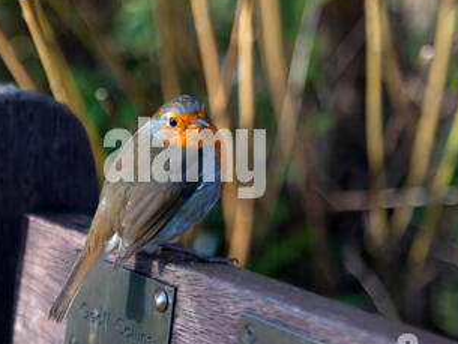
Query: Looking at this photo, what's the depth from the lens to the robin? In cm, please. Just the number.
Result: 69.4
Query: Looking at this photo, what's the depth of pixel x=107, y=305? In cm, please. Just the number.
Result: 65.8
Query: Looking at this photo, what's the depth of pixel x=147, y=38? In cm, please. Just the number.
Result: 99.1
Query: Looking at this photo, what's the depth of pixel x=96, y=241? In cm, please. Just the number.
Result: 65.5
